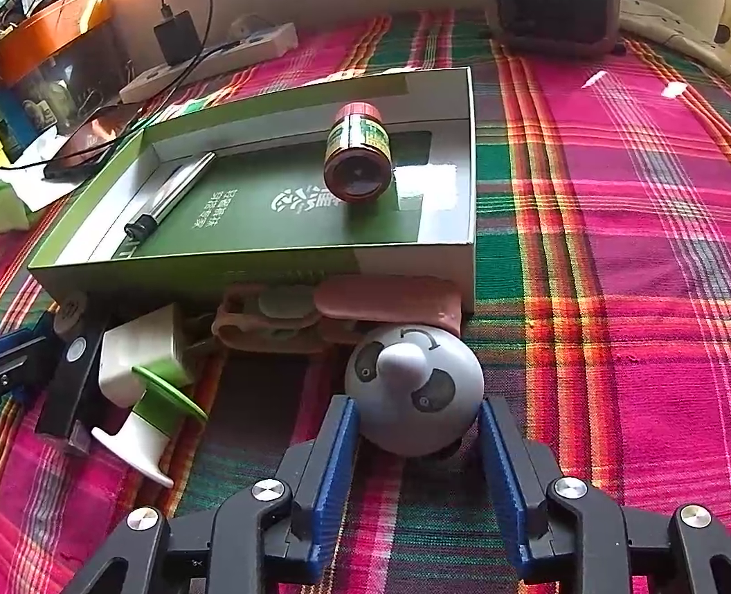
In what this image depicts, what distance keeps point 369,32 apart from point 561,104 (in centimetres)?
29.1

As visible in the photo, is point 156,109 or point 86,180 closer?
point 86,180

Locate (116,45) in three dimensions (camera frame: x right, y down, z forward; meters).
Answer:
(-0.459, -0.442, 0.567)

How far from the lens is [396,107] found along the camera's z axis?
24.1 cm

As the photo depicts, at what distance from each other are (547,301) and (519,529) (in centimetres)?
10.0

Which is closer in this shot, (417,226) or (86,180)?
(417,226)

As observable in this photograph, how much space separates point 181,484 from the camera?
134 mm

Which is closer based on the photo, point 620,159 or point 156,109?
point 620,159

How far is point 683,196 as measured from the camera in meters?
0.167

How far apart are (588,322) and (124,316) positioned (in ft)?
0.640

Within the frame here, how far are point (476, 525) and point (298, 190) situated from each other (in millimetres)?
185

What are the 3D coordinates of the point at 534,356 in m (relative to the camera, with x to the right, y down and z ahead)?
(0.057, 0.020, 0.135)

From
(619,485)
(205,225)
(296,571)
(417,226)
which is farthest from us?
(205,225)

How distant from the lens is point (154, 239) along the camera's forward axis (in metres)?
0.232

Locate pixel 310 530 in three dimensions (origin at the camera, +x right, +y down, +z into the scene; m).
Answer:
(-0.011, 0.043, 0.070)

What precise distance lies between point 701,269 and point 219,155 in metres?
0.296

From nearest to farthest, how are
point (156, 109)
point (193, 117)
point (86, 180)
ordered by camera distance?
point (193, 117) → point (86, 180) → point (156, 109)

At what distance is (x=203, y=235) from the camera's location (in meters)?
0.221

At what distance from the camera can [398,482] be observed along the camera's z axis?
12.0 centimetres

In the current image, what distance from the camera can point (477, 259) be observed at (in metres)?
0.169

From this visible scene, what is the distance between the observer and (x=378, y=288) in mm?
140

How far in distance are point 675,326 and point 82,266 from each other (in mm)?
259

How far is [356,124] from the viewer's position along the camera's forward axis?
19.8cm
